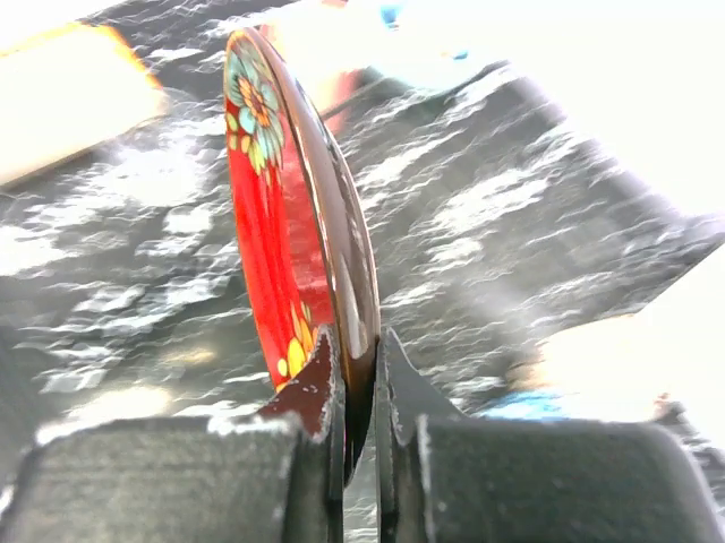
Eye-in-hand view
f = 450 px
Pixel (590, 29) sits 55.6 cm from the camera.
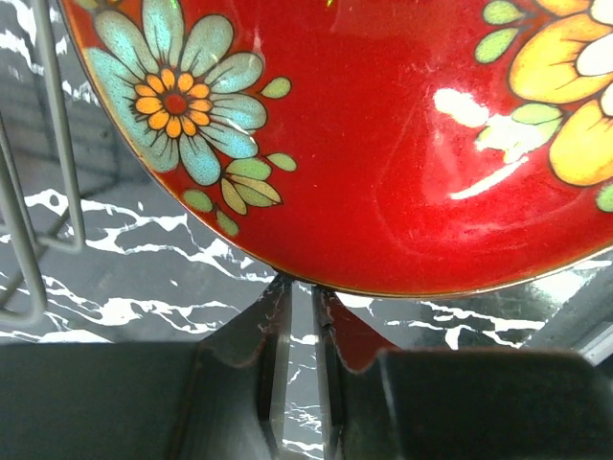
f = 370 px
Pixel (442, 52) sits 9.2 cm from the camera.
